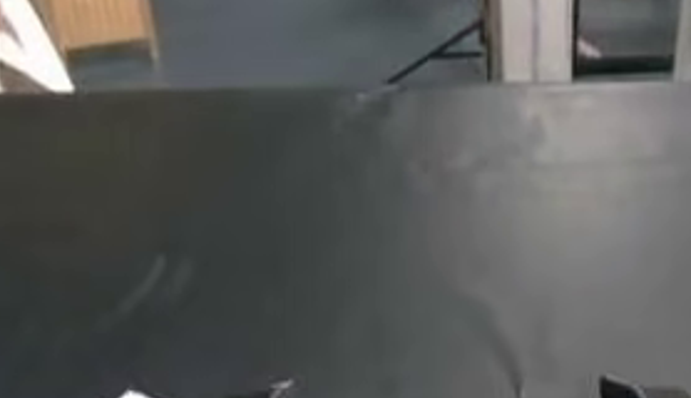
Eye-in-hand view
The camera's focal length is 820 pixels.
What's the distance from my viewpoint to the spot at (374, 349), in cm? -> 37.5
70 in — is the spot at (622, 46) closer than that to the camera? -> no
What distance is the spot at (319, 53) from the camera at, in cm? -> 283.0
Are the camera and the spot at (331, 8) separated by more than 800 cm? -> no
